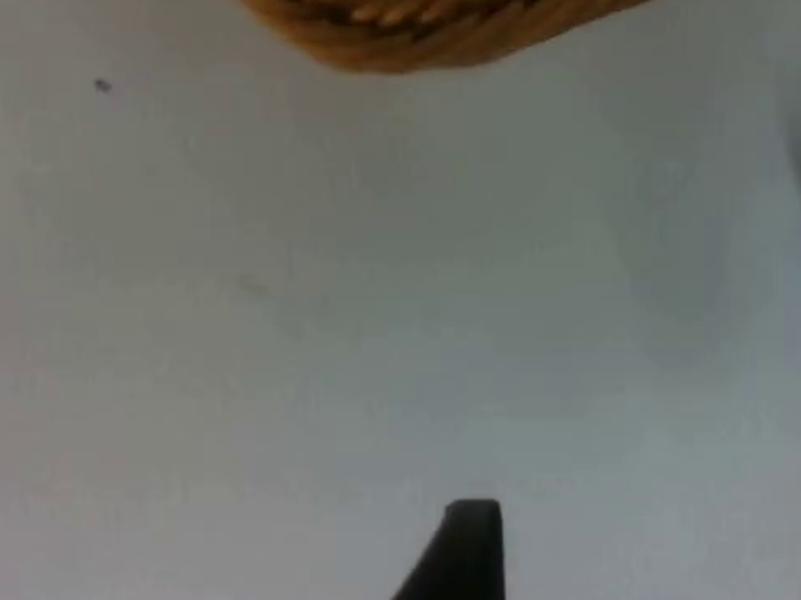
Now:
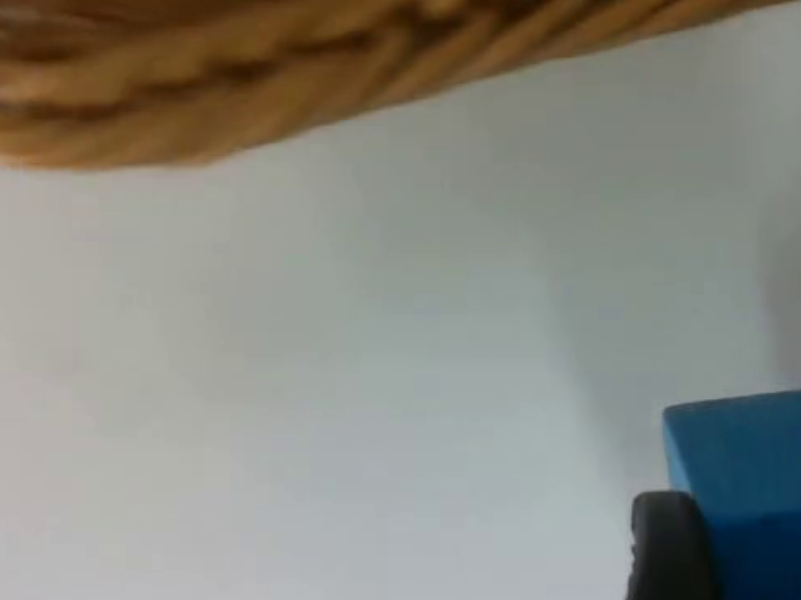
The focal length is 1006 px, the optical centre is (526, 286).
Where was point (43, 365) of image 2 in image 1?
[246, 291]
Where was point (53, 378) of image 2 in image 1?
[255, 301]
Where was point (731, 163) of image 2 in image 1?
[795, 81]
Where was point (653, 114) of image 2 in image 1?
[736, 47]
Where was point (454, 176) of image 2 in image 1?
[586, 106]
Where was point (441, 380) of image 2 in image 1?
[581, 271]
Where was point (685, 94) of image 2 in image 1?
[759, 31]
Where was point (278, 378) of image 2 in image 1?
[448, 283]
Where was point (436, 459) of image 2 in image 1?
[579, 336]
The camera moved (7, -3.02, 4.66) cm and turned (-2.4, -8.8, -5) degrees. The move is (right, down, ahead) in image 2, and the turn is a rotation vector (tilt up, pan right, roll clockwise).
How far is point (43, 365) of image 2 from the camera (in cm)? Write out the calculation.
Match in image 1: (246, 291)
Lens distortion: small
With the camera's turn undone = (246, 291) rotated by (2.4, 8.8, 5) degrees = (409, 232)
Parallax in x = 409 - 43 = 366 px
Pixels from centre = 409 - 526 = -117 px
Depth = (focal length * move right - pixels from centre * move ahead) / parallax = (1006 * 7 - (-117) * 4.66) / 366 = (7042 - (-545.22)) / 366 = 7587.22 / 366 = 20.7 cm
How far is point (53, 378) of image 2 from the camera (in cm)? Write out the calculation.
Match in image 1: (255, 301)
Lens distortion: small
With the camera's turn undone = (255, 301) rotated by (2.4, 8.8, 5) degrees = (417, 243)
Parallax in x = 417 - 53 = 364 px
Pixels from centre = 417 - 526 = -109 px
Depth = (focal length * move right - pixels from centre * move ahead) / parallax = (1006 * 7 - (-109) * 4.66) / 364 = (7042 - (-507.94)) / 364 = 7549.94 / 364 = 20.7 cm
